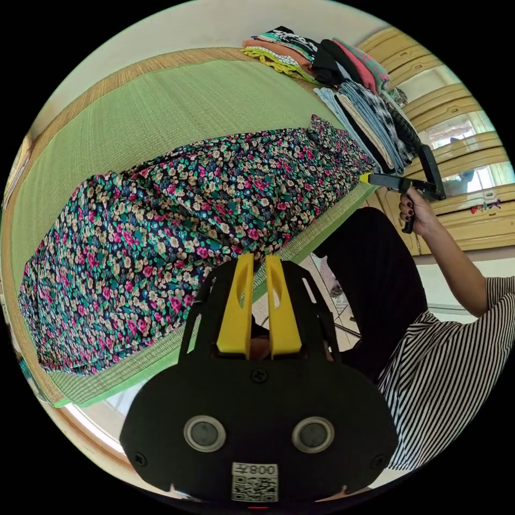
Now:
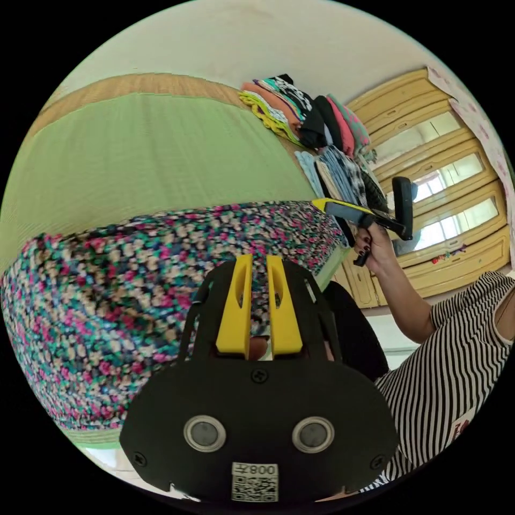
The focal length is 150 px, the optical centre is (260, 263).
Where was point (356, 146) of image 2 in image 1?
[377, 82]
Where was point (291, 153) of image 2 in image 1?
[310, 90]
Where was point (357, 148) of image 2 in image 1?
[378, 85]
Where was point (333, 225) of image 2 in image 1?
[363, 152]
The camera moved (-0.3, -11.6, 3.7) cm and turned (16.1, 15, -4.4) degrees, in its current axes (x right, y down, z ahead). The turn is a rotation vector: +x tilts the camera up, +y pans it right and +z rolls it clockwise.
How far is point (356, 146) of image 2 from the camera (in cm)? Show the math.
Same point in image 1: (377, 82)
Lens distortion: too large to triangulate
Estimated depth ≈ 80.5 cm
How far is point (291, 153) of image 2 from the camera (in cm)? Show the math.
Same point in image 1: (310, 90)
Lens distortion: too large to triangulate
Estimated depth ≈ 62.8 cm
